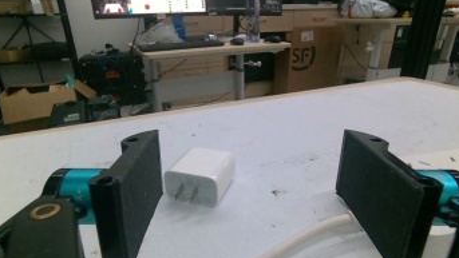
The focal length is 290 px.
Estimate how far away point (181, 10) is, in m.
1.626
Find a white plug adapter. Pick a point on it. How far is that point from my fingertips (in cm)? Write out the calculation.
Where the fingertips would meet: pixel (250, 152), depth ≈ 11.2 cm
White plug adapter: pixel (198, 178), depth ≈ 22.9 cm
Ahead = object depth - fingertip depth = 22.9 - 11.2 = 11.7 cm
Right of the fingertips ≈ -3.1 cm
Down from the fingertips ≈ 2.3 cm
Straight-line distance = √(ahead² + right² + down²) = √(11.7² + (-3.1)² + 2.3²) = 12.3 cm
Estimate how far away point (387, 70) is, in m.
2.209
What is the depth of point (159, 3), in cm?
157.0
